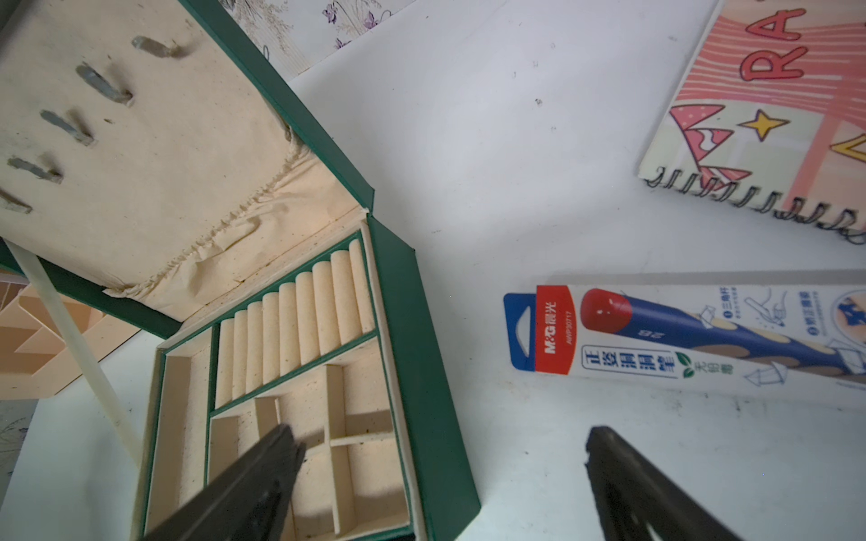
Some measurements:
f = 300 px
Input: The gripper must shift which way to line up with the box seen at (214, 196), left or right?
Output: left
Input: How far apart are the fingertips and the lid seen at (163, 177) (centimetres)? Round it. Just the number.
Output: 23
Input: in the cam frame, jaws up or down toward the box seen at (214, 196)
Output: up
Input: Along the line the hand is pointing, how far ahead of the fingertips does the box seen at (214, 196) lie (centimetres)? Round it. Just the number.
Output: 14
